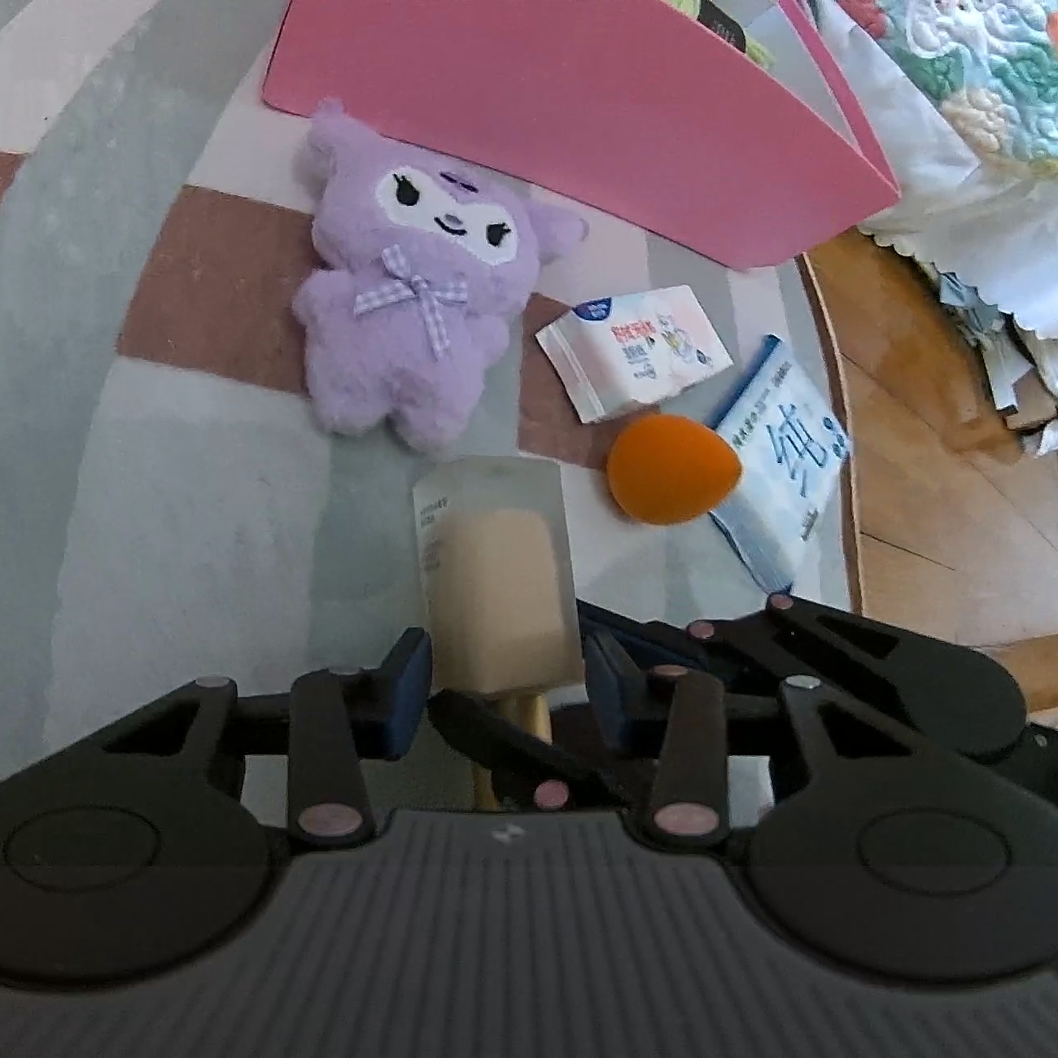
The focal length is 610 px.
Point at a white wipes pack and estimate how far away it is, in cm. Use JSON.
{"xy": [631, 350], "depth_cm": 21.4}
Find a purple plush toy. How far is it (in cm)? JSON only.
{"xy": [409, 309], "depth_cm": 15.7}
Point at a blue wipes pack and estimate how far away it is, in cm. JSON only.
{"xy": [783, 456], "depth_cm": 26.1}
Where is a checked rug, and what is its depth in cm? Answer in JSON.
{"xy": [50, 406], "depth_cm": 12.9}
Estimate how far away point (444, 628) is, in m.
0.148
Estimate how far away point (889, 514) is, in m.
0.355
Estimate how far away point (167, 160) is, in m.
0.159
